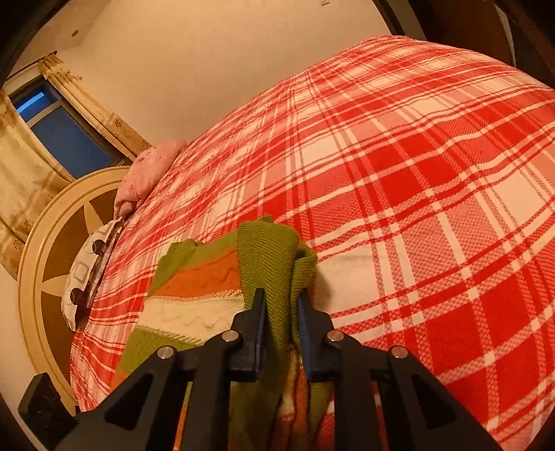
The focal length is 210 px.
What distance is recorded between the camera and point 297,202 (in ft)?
0.66

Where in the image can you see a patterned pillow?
(86, 270)

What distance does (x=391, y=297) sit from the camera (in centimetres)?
11.1

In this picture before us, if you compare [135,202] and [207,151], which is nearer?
[207,151]

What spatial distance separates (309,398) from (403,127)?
25.5 cm

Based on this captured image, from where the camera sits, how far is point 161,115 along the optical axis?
1357mm

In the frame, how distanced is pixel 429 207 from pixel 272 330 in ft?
0.44

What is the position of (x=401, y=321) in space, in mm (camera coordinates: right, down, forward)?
(69, 46, 100)

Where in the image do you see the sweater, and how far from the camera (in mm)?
(266, 256), 117 mm

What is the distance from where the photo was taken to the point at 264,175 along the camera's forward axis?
0.887ft

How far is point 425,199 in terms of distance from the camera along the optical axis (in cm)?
13.0

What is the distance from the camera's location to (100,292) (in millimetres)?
577

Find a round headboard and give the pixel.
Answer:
(44, 249)

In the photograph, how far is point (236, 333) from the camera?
7.5 centimetres

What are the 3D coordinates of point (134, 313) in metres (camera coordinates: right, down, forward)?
(-0.266, 0.137, 0.306)

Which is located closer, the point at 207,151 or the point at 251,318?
the point at 251,318

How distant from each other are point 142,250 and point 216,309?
1.341ft

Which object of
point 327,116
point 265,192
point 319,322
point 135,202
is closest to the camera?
point 319,322

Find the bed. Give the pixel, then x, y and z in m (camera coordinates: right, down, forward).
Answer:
(433, 208), at (0.110, -0.022, 0.122)

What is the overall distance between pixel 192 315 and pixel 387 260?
0.485 feet

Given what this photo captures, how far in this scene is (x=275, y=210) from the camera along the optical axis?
0.21 metres
